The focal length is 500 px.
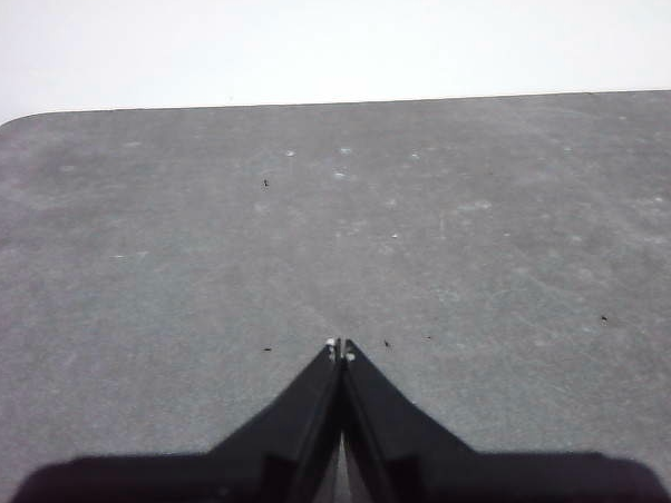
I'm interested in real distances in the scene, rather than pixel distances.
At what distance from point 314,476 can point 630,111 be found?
778 mm

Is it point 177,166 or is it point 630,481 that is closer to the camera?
point 630,481

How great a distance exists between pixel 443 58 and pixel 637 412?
1.922ft

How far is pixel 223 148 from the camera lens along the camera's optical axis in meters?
0.591

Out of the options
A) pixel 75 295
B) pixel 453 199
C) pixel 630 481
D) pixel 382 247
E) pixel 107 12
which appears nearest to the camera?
pixel 630 481

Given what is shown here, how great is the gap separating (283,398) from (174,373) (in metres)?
0.215

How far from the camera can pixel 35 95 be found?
27.08 inches

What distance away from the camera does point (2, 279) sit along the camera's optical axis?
1.212 ft

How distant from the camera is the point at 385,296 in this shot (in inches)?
13.87

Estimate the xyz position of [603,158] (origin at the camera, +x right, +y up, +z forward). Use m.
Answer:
(0.299, 0.104, 0.565)

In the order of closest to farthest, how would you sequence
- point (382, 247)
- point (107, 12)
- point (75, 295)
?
point (75, 295)
point (382, 247)
point (107, 12)

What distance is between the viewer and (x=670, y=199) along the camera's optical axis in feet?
1.581

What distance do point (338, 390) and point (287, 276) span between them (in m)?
0.264

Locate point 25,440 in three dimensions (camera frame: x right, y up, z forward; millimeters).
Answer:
(-154, -94, 253)

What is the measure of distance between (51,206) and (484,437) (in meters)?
0.417

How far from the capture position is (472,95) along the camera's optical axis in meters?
0.761

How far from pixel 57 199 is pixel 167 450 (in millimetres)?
326

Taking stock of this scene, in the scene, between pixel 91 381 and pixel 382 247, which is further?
pixel 382 247

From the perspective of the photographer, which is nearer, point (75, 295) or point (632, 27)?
point (75, 295)

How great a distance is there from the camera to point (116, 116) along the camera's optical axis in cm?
69.3

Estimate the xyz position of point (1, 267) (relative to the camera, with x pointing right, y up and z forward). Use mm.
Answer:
(-249, -12, 382)

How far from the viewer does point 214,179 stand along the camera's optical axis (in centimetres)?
51.7

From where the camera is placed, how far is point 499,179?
0.519 meters
